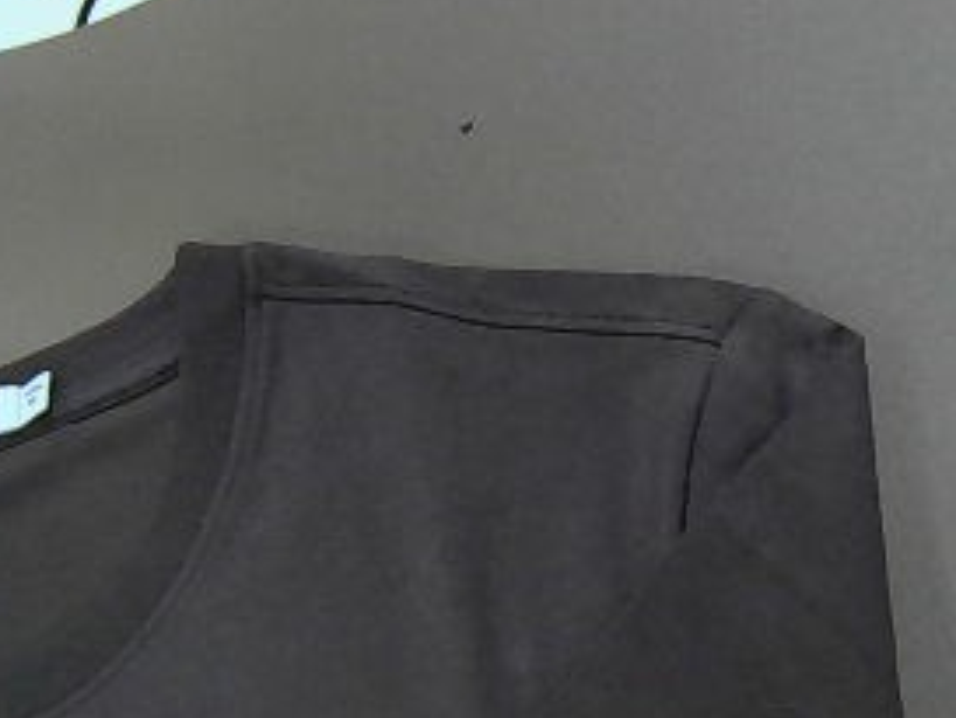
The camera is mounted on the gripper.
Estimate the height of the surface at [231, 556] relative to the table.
It's 0.000 meters up.

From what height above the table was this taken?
It's 0.328 meters up.

